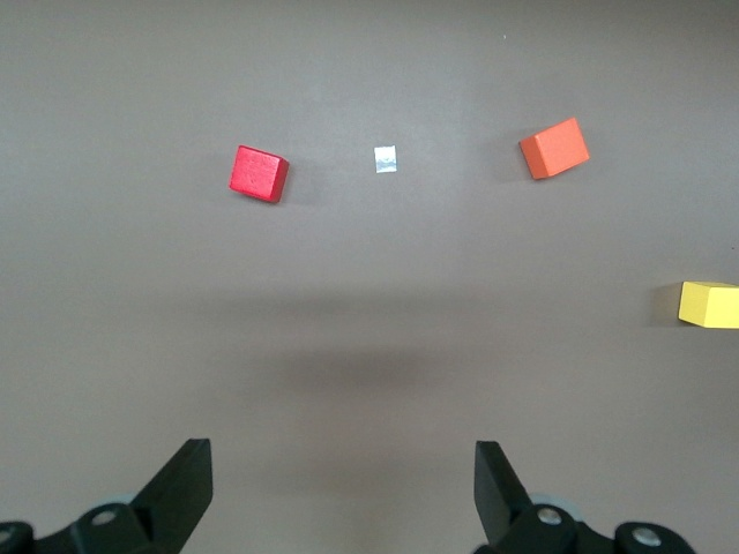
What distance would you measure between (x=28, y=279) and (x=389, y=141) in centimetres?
46.9

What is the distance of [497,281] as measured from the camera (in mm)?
559

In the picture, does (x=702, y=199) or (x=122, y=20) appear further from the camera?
(x=702, y=199)

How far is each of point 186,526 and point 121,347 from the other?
50.2 cm

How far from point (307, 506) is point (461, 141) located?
0.51 meters

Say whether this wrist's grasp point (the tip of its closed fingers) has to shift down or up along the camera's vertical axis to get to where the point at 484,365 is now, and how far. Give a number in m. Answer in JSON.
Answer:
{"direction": "down", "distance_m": 0.045}

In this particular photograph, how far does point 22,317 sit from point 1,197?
0.15 metres

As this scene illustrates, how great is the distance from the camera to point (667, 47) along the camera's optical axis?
1.713ft

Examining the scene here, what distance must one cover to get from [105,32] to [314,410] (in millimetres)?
506

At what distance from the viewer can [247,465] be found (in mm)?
587

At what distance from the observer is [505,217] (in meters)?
0.55

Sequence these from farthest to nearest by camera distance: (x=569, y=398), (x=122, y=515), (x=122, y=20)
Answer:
(x=569, y=398) > (x=122, y=20) > (x=122, y=515)

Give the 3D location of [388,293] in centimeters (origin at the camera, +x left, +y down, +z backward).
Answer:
(-1.9, 1.5, -55.7)

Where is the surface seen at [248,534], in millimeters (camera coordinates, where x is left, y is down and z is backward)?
(169, 344, -603)

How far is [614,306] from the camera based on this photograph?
57.0 cm

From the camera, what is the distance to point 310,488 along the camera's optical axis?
1.952ft

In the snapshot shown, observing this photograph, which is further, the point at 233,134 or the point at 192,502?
the point at 233,134

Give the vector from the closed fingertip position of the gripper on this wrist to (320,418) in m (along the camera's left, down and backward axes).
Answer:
(0.058, 0.115, -0.415)

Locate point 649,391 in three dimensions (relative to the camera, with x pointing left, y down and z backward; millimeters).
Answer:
(-367, 146, -590)

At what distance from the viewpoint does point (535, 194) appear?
544 millimetres

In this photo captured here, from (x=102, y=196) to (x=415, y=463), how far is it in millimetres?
514

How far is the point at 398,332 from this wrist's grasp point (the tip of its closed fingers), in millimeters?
403

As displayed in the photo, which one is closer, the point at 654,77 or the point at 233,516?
the point at 654,77

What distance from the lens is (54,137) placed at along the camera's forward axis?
20.27 inches

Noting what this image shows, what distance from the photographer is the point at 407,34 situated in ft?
1.68

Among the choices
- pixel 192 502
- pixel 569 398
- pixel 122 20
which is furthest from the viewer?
pixel 569 398

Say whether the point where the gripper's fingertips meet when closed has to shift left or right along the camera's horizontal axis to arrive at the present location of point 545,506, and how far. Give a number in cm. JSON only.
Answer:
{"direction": "right", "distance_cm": 5.3}
